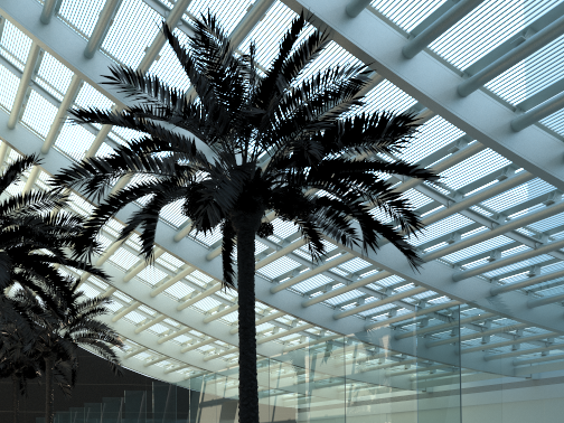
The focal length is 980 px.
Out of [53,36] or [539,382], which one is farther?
[53,36]

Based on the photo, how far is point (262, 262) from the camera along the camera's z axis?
2385 centimetres

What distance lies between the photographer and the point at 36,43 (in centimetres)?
1887

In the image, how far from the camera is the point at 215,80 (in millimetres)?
12941

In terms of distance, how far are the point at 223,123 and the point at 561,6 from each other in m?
4.31

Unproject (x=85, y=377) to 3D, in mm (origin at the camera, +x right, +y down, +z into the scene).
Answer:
(-8579, 7160, 41911)

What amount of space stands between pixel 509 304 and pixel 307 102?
419 centimetres

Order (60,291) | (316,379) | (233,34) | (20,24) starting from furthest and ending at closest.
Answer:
(20,24) > (60,291) > (233,34) > (316,379)

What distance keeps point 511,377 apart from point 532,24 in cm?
552

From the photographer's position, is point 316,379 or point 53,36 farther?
point 53,36

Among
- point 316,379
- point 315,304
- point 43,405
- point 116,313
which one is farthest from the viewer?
point 43,405

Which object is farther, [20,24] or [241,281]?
[20,24]

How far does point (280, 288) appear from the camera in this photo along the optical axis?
25112 mm

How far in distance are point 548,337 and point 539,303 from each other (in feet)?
1.13

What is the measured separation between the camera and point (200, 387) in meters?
17.8

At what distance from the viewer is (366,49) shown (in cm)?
1393

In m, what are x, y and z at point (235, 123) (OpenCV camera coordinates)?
(-0.58, -1.06, 12.58)

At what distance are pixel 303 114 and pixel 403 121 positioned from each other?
1.23 m

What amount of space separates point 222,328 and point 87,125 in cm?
1121

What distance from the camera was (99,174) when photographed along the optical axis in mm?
13900

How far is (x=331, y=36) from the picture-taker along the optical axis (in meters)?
14.0

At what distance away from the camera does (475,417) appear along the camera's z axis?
9.75m

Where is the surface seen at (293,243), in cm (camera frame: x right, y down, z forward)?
(26, 72, 2202)
